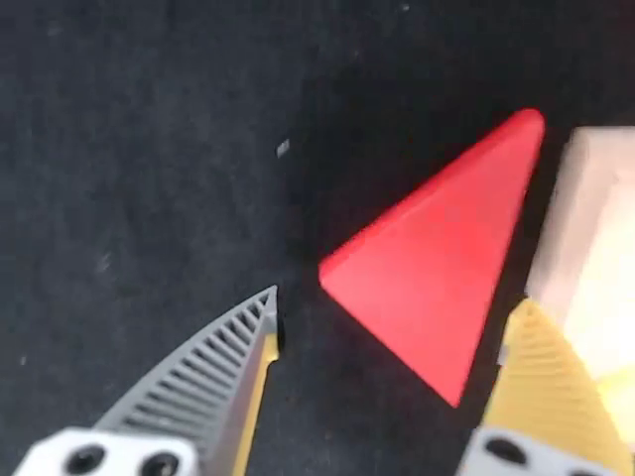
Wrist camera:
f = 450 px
sensor-to-surface at <59, 362> distance	15 cm
Distance (the surface at <259, 73>, the surface at <281, 425>)	13 cm
depth at the surface at <405, 332>	14 cm
the surface at <281, 425> distance from viewpoint	17 cm
